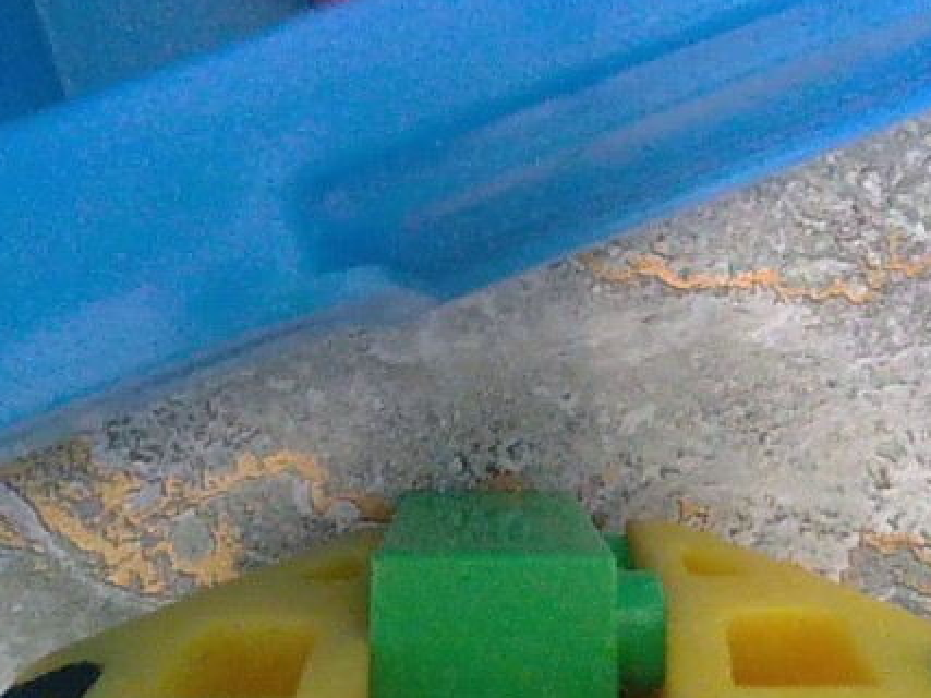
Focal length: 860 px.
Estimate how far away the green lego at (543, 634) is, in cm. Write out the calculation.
True span ~ 2.3 cm
Endpoints: (371, 634), (663, 634)
Span in pixels = 663 - 371 = 292 px
Distance = focal length * true span / span in pixels = 860 * 2.3 / 292 = 6.8 cm
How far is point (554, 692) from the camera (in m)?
0.067
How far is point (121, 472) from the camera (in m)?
0.096
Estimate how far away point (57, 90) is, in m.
0.098
